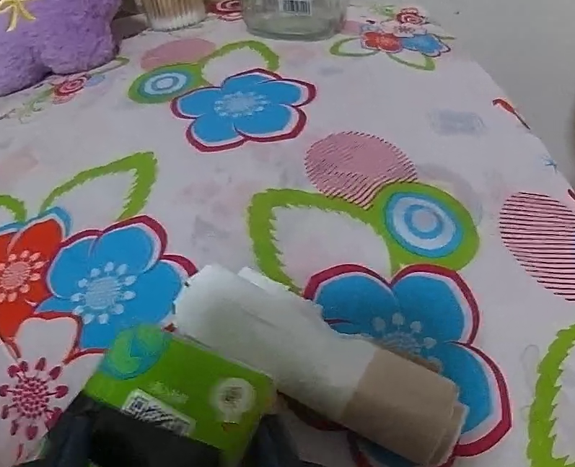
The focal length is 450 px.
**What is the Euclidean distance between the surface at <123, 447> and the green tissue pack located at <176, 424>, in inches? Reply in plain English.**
About 0.6 inches.

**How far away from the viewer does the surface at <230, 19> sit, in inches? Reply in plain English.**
It's roughly 14.5 inches from the lens.

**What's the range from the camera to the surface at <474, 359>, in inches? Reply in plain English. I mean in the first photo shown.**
I'd estimate 5.6 inches.

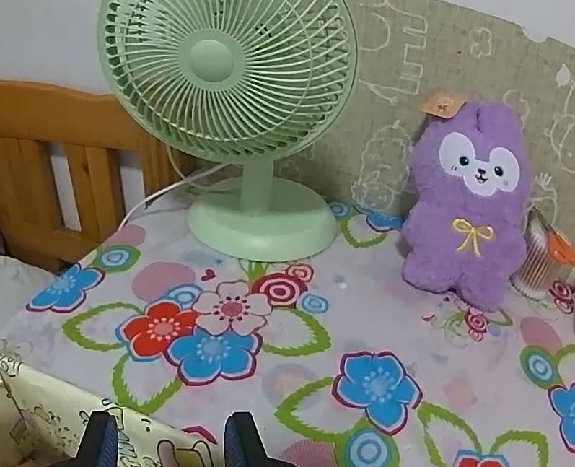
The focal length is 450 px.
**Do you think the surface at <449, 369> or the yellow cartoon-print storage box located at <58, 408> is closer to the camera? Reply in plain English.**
The yellow cartoon-print storage box located at <58, 408> is closer.

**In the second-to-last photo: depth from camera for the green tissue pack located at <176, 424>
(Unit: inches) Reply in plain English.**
The camera is 3.8 inches from the green tissue pack located at <176, 424>.

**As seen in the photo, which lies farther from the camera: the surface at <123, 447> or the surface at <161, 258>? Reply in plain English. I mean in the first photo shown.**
The surface at <161, 258> is the more distant one.

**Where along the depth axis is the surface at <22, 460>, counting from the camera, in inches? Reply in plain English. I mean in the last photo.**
I'd estimate 8.6 inches.

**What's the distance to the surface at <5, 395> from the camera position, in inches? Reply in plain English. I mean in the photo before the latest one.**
That's 5.1 inches.

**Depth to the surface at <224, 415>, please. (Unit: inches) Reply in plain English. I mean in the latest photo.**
Estimated at 11.7 inches.

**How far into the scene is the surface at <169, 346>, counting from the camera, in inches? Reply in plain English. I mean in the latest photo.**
That's 13.7 inches.

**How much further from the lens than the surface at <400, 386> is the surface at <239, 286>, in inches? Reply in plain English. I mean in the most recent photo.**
Just about 3.2 inches.

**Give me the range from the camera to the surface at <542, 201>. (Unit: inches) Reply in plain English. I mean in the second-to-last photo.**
Maybe 7.8 inches.

